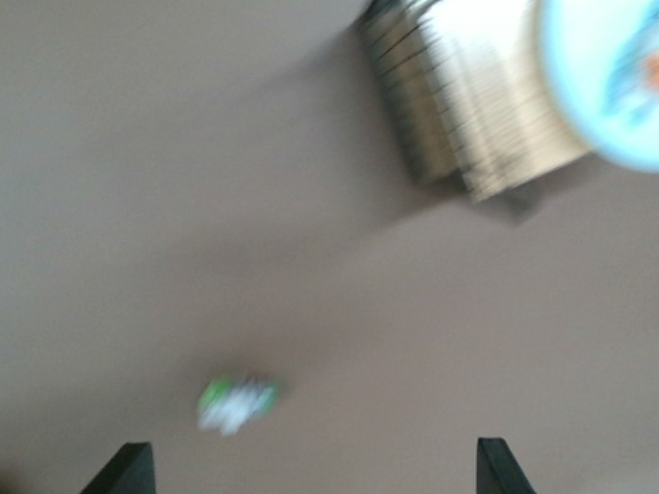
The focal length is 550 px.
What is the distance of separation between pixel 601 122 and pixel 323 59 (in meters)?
0.25

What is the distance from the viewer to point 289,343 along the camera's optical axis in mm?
546

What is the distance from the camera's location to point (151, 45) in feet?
1.57

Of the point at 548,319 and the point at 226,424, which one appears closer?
the point at 226,424

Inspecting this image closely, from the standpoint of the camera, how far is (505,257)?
1.783ft

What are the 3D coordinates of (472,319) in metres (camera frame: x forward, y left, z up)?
(0.555, -0.146, -0.074)

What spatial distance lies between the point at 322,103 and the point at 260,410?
0.29 meters

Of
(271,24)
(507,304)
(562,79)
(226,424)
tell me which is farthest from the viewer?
(507,304)

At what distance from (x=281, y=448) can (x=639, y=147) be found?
43.4 cm

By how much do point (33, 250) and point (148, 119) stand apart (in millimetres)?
161

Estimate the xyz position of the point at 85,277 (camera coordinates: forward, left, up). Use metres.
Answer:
(0.517, 0.226, -0.028)

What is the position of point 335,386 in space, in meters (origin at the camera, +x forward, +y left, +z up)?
(0.560, -0.006, -0.142)

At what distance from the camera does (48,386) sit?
0.54m

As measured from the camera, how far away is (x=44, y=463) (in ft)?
1.82

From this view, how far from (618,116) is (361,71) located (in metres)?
0.23

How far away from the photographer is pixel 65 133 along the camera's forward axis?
488 mm

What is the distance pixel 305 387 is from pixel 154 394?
14.9 centimetres

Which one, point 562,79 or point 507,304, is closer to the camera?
point 562,79

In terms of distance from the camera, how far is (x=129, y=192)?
0.50 m

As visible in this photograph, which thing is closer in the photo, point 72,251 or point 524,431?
point 72,251

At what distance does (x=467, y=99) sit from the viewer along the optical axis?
0.36 metres

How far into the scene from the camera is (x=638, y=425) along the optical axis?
599 millimetres

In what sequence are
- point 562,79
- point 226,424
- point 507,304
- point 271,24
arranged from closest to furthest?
point 562,79, point 271,24, point 226,424, point 507,304
